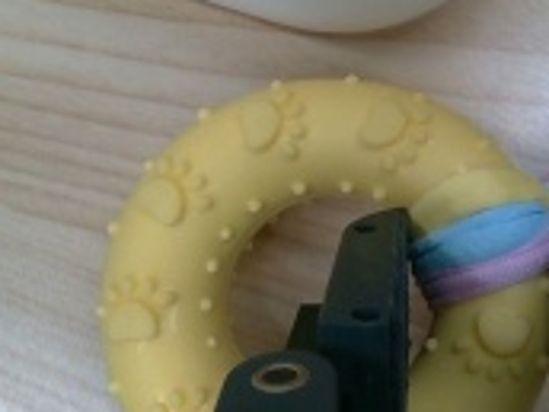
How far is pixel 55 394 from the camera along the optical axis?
0.133 meters

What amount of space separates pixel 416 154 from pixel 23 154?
0.271 ft

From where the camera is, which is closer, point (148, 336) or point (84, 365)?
point (148, 336)

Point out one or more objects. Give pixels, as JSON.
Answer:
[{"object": "yellow rubber ring toy", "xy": [218, 183]}]

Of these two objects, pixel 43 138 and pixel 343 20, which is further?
pixel 43 138

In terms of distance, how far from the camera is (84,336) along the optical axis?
13.4 centimetres

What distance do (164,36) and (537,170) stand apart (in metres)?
0.076

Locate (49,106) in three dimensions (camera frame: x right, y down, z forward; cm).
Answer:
(-4.1, -1.8, 14.5)

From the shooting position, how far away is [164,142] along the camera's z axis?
0.139m

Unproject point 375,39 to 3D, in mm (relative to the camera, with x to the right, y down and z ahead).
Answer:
(20, -32, 135)

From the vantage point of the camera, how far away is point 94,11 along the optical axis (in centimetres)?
14.8

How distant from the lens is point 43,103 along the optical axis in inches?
5.73

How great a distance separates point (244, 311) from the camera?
125 millimetres

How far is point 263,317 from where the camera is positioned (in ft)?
0.402

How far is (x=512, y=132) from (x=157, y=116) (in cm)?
6.7

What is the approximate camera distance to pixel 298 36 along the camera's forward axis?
0.139 m

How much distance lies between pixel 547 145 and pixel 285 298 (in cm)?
5.6
